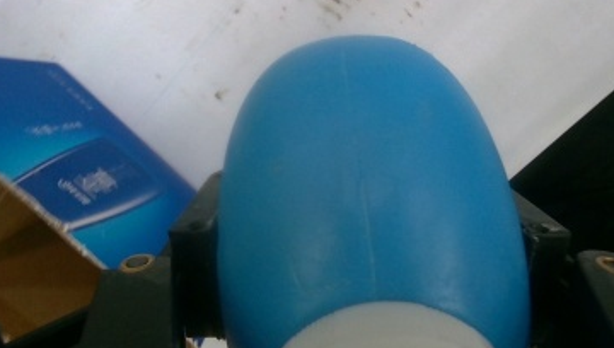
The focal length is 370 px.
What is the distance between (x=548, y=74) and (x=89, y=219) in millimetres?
388

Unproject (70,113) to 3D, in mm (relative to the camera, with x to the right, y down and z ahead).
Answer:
(-189, -48, 299)

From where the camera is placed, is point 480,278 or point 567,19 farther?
point 567,19

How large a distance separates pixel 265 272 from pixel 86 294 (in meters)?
0.30

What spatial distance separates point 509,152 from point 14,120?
0.40 meters

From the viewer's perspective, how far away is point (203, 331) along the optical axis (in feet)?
0.28

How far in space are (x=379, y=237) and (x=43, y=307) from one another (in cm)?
30.4

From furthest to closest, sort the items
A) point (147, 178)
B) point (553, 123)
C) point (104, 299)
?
1. point (553, 123)
2. point (147, 178)
3. point (104, 299)

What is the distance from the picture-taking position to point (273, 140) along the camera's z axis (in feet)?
0.26

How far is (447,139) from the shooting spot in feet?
0.25

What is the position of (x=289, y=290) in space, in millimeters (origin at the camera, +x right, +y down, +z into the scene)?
(-3, 21, 66)

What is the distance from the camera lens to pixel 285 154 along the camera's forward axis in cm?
7.8

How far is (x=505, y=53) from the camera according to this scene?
32.9cm

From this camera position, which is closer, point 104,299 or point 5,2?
point 104,299

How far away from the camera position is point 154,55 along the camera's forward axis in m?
0.34

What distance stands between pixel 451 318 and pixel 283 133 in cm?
4.8

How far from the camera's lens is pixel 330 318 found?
0.199ft

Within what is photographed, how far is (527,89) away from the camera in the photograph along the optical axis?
33.6 cm

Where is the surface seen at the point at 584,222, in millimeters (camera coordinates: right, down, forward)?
(330, 58, 430)

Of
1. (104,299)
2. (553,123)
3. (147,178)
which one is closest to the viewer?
(104,299)

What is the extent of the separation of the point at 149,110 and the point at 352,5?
8.24 inches

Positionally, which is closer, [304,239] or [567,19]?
[304,239]

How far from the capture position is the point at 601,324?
2.38 inches
